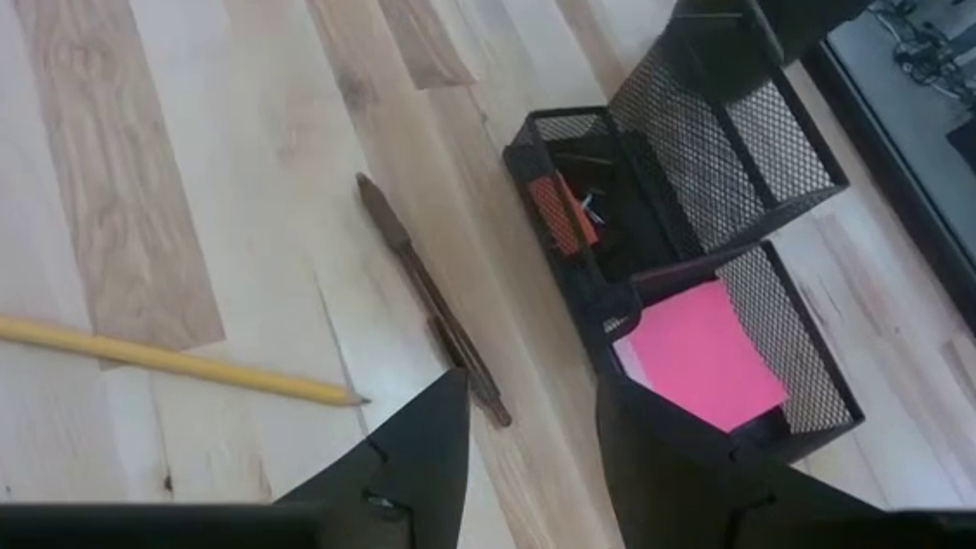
**Would pulling the yellow pencil near (19, 331) to the left bring it closer to the centre of the photo?**
No

**If this photo were flipped top-to-bottom, on which side of centre would the yellow pencil near (19, 331) be: left or right?**
Left

**If I push the organizer near (661, 177) from its left side, will it move away from the centre or toward the centre of the photo?**
Away from the centre

**To put the organizer near (661, 177) dead centre, is aiming the camera a bit more to the right the correct fix?**
Yes

